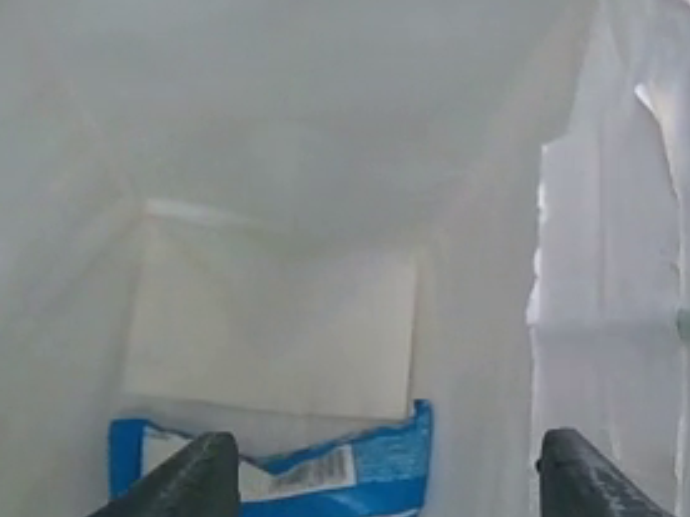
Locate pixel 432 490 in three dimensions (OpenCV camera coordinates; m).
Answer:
(0.032, 0.085, 0.354)

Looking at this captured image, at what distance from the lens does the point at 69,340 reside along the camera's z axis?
36.0 centimetres

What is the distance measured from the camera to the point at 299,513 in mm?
343

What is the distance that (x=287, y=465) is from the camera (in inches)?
14.37

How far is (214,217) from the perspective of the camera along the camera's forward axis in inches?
15.47

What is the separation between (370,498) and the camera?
13.52 inches

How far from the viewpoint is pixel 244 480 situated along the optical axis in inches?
14.10

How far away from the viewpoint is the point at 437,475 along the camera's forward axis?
35.4 cm

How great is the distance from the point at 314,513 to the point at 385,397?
0.065 meters

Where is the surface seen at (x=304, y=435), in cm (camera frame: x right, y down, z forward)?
(-1.5, 6.9, 38.4)

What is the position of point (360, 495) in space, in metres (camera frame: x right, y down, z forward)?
(0.006, 0.084, 0.343)

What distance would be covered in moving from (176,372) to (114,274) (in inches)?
1.73

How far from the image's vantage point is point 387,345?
0.397 m

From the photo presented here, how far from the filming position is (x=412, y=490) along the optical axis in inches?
13.59
